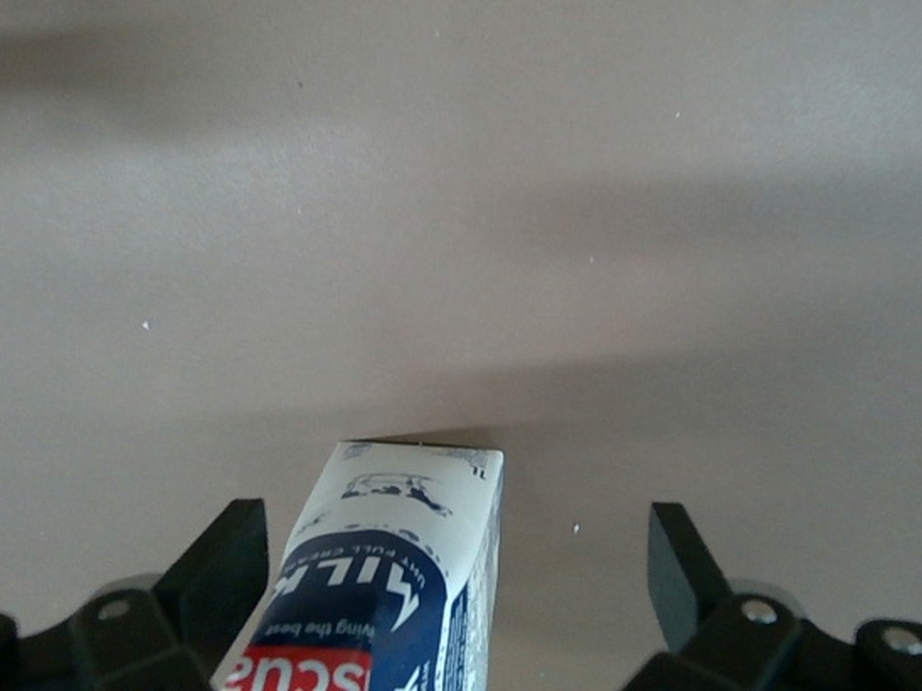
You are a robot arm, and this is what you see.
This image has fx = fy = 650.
TCP correction for the milk at pixel (397, 559)	left: 2 centimeters, then down: 1 centimeter
